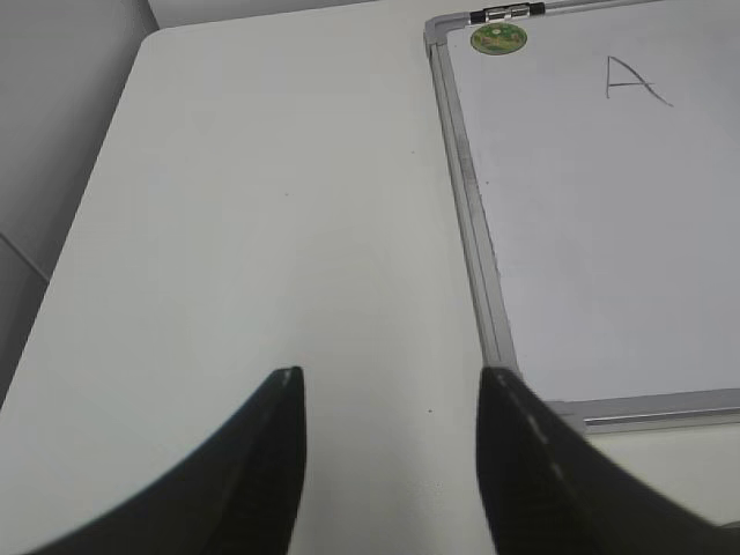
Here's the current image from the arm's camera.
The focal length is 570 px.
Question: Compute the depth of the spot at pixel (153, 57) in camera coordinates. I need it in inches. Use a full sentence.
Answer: Looking through the camera, the spot at pixel (153, 57) is about 25.5 inches away.

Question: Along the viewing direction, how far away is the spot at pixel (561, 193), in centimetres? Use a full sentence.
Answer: Seen from the camera, the spot at pixel (561, 193) lies at a depth of 44.0 centimetres.

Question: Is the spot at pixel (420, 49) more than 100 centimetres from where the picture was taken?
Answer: Nope

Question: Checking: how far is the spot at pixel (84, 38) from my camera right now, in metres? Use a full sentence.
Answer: From the lens, the spot at pixel (84, 38) is about 0.617 metres away.

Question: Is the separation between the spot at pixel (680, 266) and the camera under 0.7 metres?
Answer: Yep

